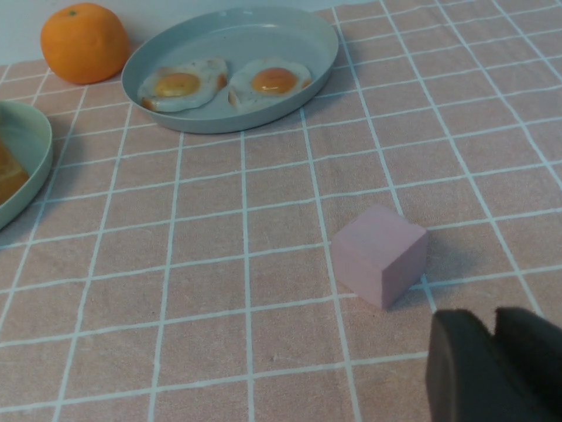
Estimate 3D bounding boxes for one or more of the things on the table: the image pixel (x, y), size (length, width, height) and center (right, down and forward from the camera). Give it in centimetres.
1. pink cube: [379, 255]; [3.5, 3.4, 3.7]; [5.0, 2.7, 27.1] cm

